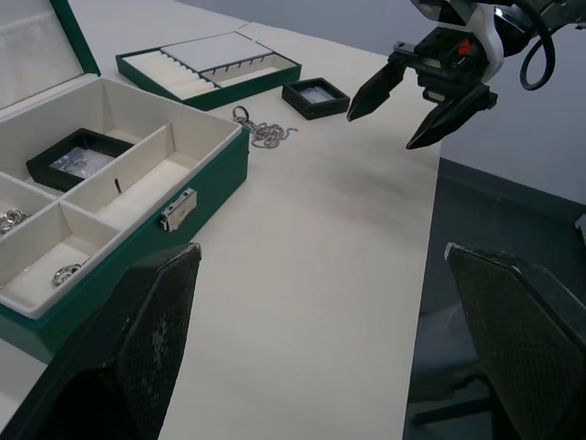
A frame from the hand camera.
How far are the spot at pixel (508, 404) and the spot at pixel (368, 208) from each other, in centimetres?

Roughly 27.9 centimetres in a straight line.

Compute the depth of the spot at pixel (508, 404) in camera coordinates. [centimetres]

About 7.5 centimetres from the camera.

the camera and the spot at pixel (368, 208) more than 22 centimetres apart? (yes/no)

yes

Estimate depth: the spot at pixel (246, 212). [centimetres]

32.7 centimetres, roughly.

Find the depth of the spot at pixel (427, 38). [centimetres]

About 31.6 centimetres.

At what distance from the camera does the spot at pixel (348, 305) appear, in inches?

10.6 inches or so.

